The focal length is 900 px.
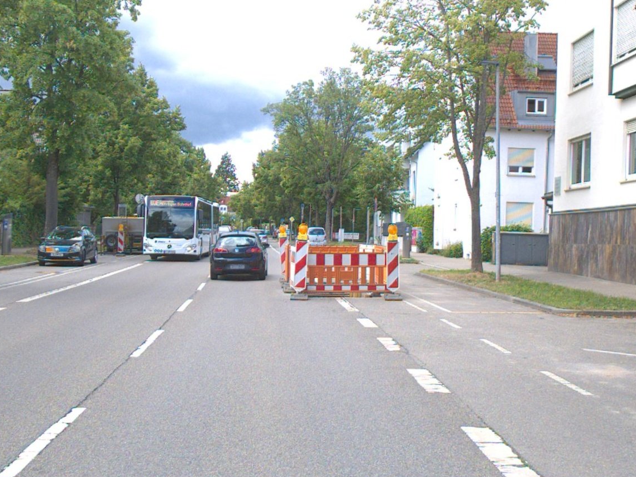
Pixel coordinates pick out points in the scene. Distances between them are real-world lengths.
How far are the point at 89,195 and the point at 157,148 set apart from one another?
544cm

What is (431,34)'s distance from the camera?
27.5m

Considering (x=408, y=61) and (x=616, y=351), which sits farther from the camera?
(x=408, y=61)

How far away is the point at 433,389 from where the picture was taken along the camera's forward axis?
8957mm

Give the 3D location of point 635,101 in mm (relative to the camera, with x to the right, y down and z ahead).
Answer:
(8727, -3603, 24904)

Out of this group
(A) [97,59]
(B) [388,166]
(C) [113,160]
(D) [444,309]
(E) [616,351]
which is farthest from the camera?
(C) [113,160]

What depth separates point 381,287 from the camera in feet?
69.1

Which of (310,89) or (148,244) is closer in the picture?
(148,244)

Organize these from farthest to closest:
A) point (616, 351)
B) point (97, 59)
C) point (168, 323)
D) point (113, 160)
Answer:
point (113, 160)
point (97, 59)
point (168, 323)
point (616, 351)

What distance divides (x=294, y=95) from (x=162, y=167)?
19.7 m

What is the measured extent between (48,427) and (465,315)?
36.2ft

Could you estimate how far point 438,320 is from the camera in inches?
624

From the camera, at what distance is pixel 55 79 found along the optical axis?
142 feet

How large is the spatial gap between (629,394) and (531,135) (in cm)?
3963

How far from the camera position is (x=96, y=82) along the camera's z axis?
47150 millimetres

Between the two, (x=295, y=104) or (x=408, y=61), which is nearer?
(x=408, y=61)

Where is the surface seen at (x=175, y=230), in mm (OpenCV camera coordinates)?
(-6722, -340, 42268)

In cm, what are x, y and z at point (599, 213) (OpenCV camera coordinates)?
(839, -70, 2693)

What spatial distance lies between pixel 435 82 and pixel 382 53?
6.28 ft

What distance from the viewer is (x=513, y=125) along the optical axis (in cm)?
4672

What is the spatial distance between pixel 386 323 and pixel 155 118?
47169 millimetres

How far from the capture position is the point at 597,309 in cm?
1748

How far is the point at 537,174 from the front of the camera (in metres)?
47.1
